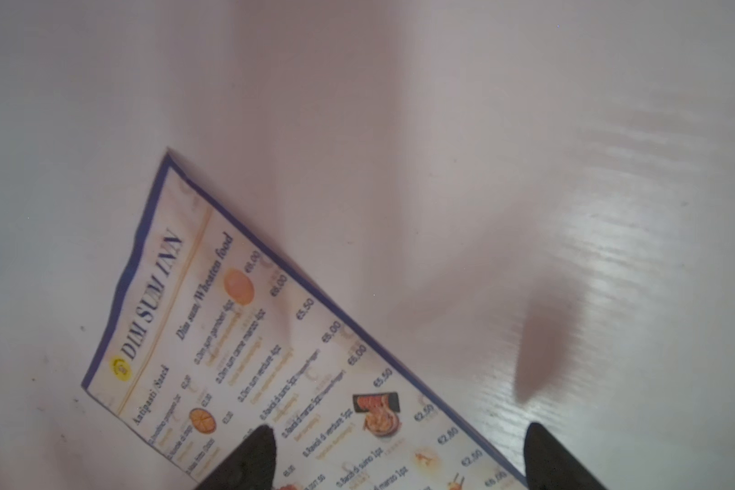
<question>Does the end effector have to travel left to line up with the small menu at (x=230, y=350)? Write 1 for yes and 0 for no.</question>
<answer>1</answer>
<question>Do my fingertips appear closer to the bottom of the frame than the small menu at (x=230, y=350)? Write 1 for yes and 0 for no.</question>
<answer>1</answer>
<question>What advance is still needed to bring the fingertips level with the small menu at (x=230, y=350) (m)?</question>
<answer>0.04 m</answer>
